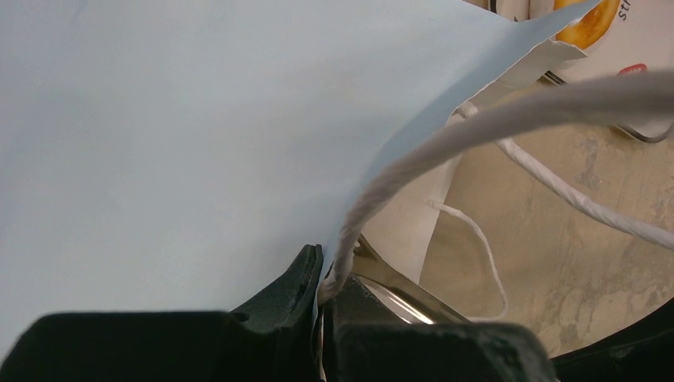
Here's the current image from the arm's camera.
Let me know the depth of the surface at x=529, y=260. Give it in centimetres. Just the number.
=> 34.4
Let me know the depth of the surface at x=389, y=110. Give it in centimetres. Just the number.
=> 26.5
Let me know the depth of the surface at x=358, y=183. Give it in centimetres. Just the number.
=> 25.9
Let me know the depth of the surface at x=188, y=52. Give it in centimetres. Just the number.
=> 25.0
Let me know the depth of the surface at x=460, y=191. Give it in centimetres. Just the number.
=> 32.3
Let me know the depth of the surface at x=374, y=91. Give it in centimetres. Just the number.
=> 26.6
